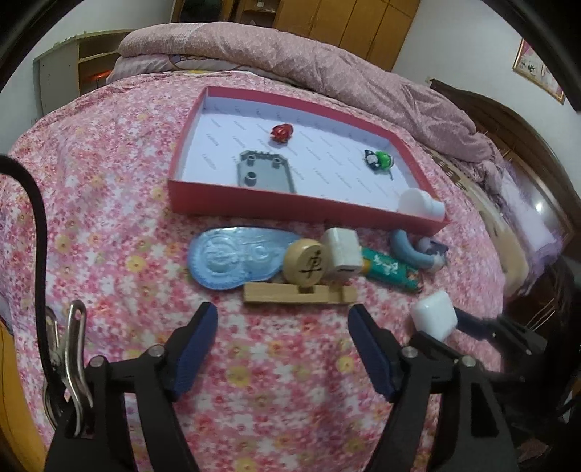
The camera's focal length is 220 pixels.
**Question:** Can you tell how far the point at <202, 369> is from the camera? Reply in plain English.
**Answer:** The point at <202, 369> sits 0.106 m from the camera.

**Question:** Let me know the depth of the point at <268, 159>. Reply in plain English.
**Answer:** The point at <268, 159> has a depth from the camera of 0.194 m.

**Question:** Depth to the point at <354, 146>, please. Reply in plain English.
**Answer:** The camera sees the point at <354, 146> at a depth of 0.270 m.

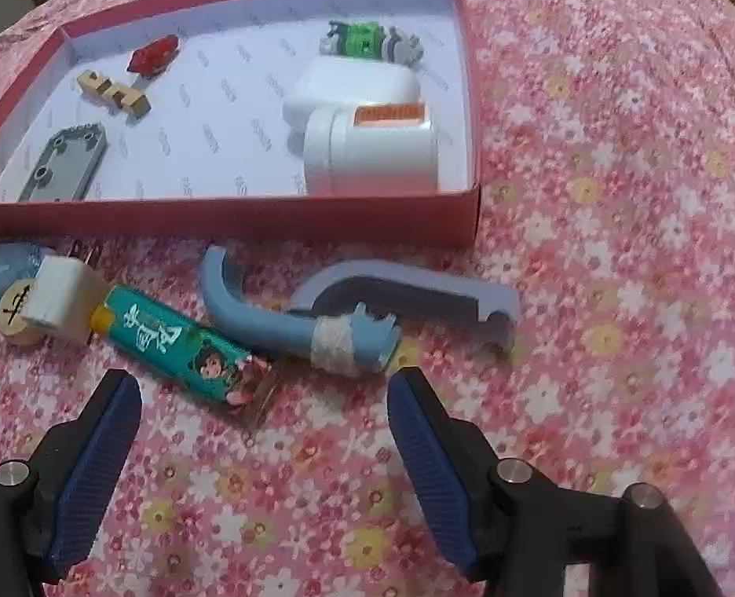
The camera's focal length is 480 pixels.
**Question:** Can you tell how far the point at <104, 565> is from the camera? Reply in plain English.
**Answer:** The point at <104, 565> sits 0.132 m from the camera.

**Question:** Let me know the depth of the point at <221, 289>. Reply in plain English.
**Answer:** The point at <221, 289> has a depth from the camera of 0.155 m.

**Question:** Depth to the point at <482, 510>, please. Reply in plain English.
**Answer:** The camera sees the point at <482, 510> at a depth of 0.076 m.

